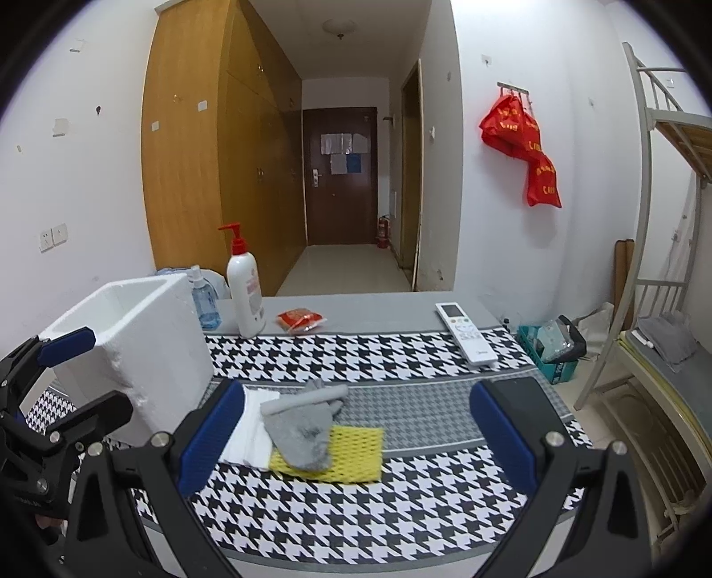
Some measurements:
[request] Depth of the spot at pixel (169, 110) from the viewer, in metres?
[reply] 1.004 metres.
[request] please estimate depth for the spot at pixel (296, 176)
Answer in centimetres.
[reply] 310.0 centimetres.
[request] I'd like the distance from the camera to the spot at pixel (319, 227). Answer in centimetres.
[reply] 383.9 centimetres.
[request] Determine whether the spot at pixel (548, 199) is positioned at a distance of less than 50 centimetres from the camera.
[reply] No.
